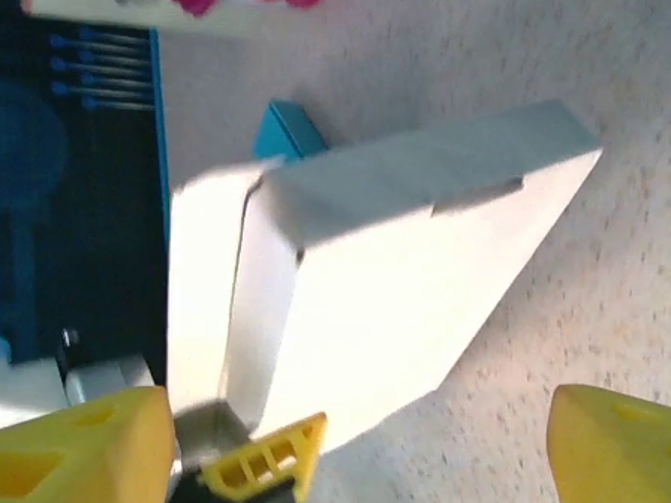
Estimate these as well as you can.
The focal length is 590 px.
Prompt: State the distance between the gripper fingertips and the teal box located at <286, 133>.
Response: 15.1 inches

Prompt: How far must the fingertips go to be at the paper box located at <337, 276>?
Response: 3.1 inches

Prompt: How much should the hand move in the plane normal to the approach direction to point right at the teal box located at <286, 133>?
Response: 2.1 inches left and 3.4 inches down

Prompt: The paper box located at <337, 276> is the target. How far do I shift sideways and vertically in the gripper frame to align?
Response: 0.2 inches left and 0.9 inches down

